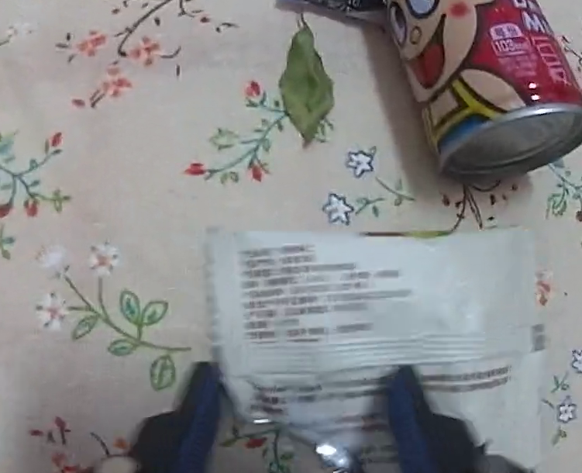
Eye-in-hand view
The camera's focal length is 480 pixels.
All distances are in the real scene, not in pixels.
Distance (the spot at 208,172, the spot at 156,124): 1 in
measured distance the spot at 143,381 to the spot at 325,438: 2 in
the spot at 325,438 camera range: 5 in
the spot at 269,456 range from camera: 5 in
